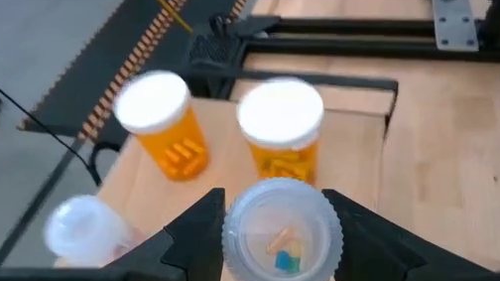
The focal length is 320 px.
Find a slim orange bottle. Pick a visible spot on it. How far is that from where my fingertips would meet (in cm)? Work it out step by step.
Where the fingertips would meet: pixel (273, 208), depth ≈ 11.0 cm
Slim orange bottle: pixel (154, 110), depth ≈ 18.3 cm
Ahead = object depth − fingertip depth = 18.3 − 11.0 = 7.3 cm
Right of the fingertips ≈ -6.1 cm
Down from the fingertips ≈ -4.3 cm
Straight-line distance = √(ahead² + right² + down²) = √(7.3² + (-6.1)² + (-4.3)²) = 10.4 cm
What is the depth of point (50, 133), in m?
1.72
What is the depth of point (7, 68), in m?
2.20
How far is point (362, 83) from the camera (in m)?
0.23
